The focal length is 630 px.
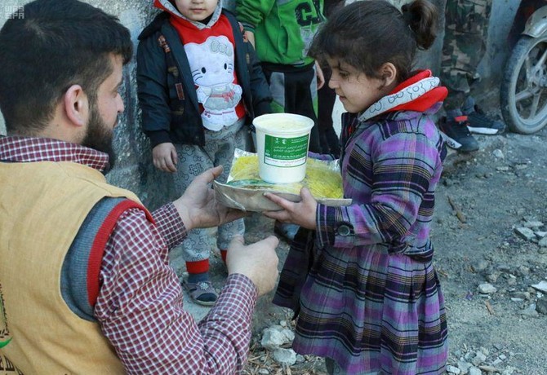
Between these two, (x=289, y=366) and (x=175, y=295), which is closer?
(x=175, y=295)

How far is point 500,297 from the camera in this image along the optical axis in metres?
3.64

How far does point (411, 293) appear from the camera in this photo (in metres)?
2.14

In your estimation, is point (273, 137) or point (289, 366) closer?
point (273, 137)

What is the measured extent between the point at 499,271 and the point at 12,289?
128 inches

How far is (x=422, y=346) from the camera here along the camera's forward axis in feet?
7.34

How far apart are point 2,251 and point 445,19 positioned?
16.5ft

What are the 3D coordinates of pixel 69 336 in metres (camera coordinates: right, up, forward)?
(-0.40, -0.29, 1.24)

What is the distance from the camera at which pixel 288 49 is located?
3.50 metres

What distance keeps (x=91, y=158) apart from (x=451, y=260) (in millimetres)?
3096

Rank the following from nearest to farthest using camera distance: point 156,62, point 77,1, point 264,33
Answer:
point 77,1 < point 156,62 < point 264,33

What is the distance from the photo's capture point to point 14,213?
122 centimetres

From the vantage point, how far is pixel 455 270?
392cm

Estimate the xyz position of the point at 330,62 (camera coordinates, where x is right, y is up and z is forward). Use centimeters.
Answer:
(19, 41, 209)

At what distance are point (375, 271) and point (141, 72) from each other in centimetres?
144

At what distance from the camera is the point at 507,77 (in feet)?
19.1

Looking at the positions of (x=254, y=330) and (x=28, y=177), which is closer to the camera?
(x=28, y=177)

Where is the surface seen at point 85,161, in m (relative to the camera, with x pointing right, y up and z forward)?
(-0.40, 0.06, 1.36)

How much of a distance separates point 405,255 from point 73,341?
1.20 meters

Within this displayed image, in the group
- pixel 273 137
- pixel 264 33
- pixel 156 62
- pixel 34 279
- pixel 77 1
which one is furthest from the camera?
pixel 264 33

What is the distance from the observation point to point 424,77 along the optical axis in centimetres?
202

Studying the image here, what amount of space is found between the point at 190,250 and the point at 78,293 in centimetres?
203

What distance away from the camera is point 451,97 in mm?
5594
